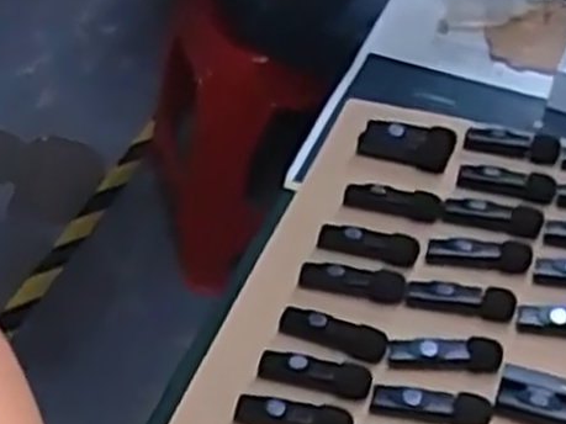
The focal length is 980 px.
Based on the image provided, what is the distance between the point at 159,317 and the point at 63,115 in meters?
0.678

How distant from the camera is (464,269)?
2.039 ft

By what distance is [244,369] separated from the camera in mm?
576

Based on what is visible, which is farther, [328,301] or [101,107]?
[101,107]

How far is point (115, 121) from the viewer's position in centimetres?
211.7

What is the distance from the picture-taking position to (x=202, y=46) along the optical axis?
1.523 metres

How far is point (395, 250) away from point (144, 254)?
116.1 cm

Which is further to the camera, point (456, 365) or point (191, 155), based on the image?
point (191, 155)

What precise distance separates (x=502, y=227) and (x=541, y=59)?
0.473m

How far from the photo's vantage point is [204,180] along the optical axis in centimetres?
166.9

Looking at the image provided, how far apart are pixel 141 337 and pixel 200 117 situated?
38.6 cm

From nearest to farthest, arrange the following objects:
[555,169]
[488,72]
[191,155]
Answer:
[555,169]
[488,72]
[191,155]

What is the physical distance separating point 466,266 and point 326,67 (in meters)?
0.813

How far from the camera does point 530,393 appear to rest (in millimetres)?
542

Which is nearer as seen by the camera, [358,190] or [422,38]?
[358,190]

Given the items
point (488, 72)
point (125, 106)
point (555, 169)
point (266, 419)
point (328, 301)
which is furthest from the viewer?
point (125, 106)

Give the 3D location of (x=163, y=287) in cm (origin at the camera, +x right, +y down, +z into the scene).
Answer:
(-20.5, 13.0, 168.1)

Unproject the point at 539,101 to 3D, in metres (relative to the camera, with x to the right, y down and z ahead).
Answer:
(0.263, -0.113, 1.010)

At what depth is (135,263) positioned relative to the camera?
5.733ft

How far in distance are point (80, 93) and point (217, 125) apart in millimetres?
639

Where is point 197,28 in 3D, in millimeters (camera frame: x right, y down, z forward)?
(-132, -283, 1513)

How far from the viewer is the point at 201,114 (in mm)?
1638

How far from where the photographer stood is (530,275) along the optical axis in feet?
2.012
